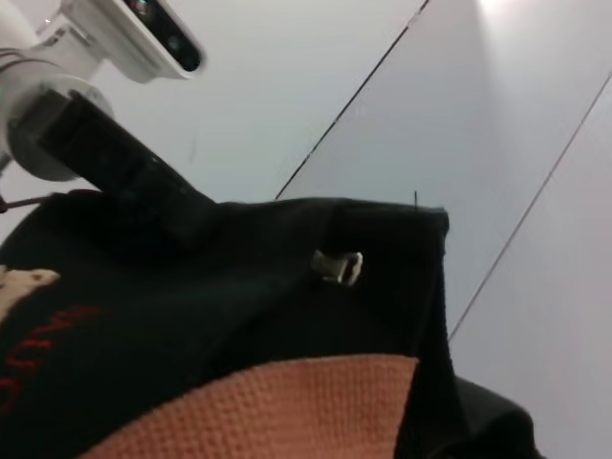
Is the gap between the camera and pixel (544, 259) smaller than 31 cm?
no

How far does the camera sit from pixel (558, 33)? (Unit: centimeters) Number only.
84.7

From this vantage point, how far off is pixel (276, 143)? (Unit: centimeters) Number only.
97.0

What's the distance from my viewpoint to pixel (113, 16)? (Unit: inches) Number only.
11.0

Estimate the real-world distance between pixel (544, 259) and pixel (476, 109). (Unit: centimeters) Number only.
29.4

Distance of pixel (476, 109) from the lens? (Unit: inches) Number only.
33.8

